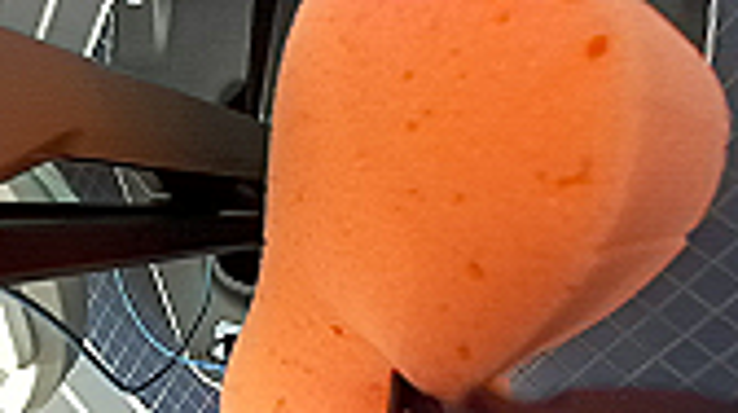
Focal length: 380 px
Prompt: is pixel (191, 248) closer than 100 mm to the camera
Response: No.

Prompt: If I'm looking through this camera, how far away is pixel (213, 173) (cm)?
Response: 18.0 cm.

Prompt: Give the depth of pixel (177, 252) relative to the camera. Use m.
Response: 0.175 m.

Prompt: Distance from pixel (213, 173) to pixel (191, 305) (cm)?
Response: 34.4 cm.

